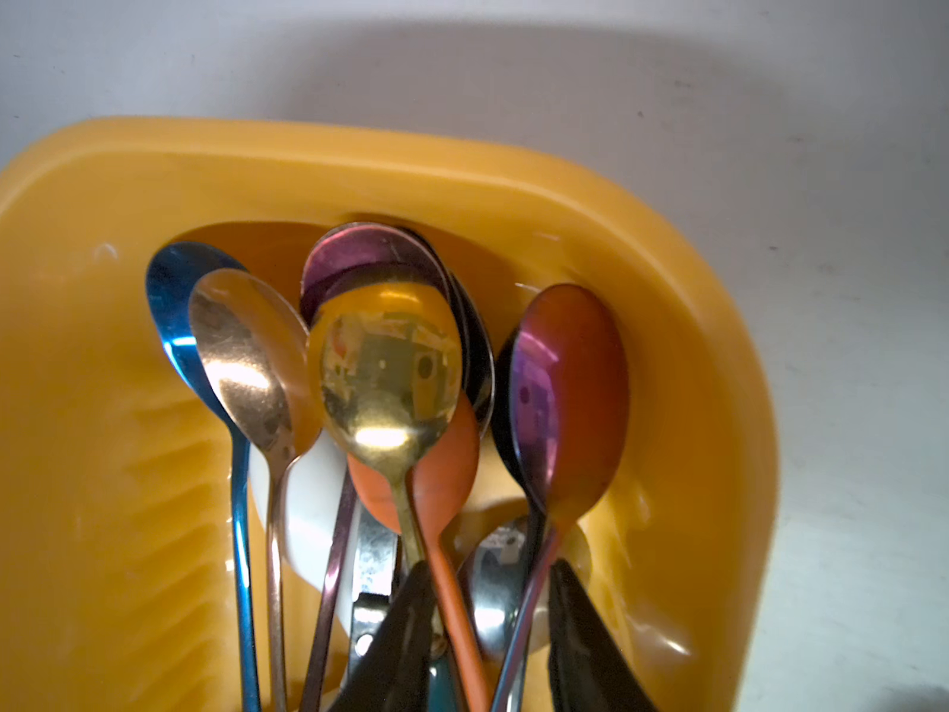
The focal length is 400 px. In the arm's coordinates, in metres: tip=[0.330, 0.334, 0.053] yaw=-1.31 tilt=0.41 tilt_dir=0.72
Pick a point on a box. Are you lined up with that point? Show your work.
Box: pixel (70, 309)
Where the gripper would land: (497, 534)
Error right in the picture ≈ -0.093 m
Error up in the picture ≈ 0.059 m
Picture right, in the arm's axes = (cos(yaw), sin(yaw)) = (cos(-1.31), sin(-1.31)) = (0.258, -0.966)
Picture up, in the arm's axes = (-sin(yaw), cos(yaw)) = (0.966, 0.258)
Move = error right × picture right + error up × picture up = -0.093 × (0.258, -0.966) + 0.059 × (0.966, 0.258) = (0.033, 0.105) m
Goal = tip + move = (0.330, 0.334) + (0.033, 0.105) = (0.363, 0.439) m
Distance to move = √(0.033² + 0.105²) = 0.110 m
Lined up (within 0.02 m)? 0.110 ≥ 0.02, so no
